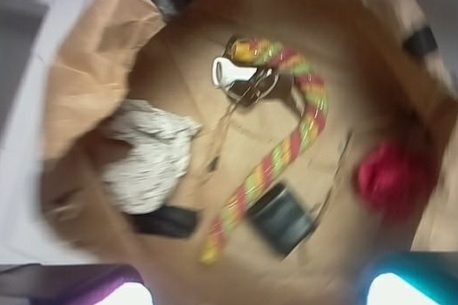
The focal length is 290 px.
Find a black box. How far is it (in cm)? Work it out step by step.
Pixel: (281, 218)
Endpoints: (262, 198), (301, 241)
Size in pixels = √((301 − 262)² + (241 − 198)²) = 58 px
Real size ≈ 4.6 cm
Distance = focal length × real size ÷ size in pixels = 290 × 4.6 ÷ 58 = 23.0 cm
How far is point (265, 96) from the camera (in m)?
0.24
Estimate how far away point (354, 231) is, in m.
0.25
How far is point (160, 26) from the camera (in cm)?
14.1
